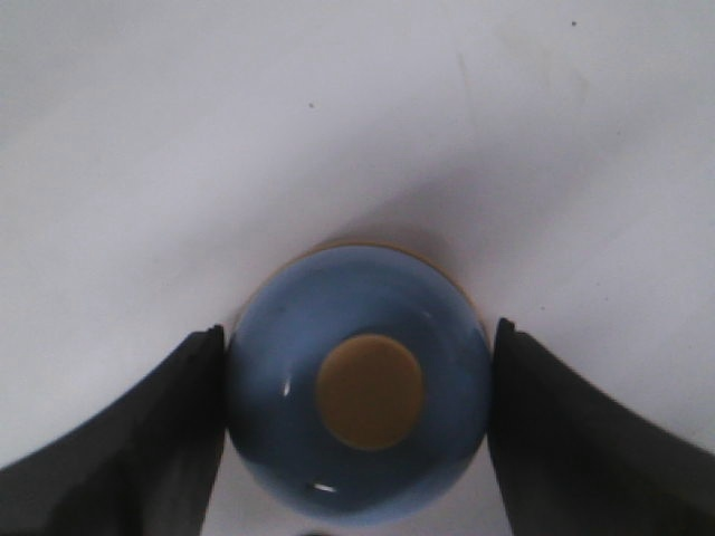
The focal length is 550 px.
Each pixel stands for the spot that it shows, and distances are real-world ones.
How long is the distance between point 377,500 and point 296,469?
0.050ft

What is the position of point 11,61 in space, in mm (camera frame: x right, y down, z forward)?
(-92, -48, 147)

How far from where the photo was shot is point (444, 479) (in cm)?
10.2

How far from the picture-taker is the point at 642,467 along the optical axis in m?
0.067

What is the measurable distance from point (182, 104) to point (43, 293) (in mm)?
60

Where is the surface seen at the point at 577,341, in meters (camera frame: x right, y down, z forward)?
(0.059, 0.026, 0.148)

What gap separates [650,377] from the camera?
148mm

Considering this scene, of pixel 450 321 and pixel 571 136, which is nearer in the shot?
pixel 450 321

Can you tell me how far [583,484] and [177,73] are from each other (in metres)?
0.135

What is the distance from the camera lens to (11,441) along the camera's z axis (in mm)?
135

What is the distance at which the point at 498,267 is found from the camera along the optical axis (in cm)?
14.9

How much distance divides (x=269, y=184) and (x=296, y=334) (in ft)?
0.191

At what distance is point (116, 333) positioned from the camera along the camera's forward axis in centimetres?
14.0

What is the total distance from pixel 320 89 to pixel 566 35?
0.242 feet

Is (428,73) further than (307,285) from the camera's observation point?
Yes

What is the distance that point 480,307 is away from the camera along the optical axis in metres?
0.147

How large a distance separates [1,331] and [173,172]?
5.8cm

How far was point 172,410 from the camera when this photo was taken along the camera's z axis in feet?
0.288

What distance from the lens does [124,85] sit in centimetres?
14.8

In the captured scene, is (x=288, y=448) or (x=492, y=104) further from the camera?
(x=492, y=104)

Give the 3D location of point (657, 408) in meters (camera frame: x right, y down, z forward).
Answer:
(0.079, 0.044, 0.147)
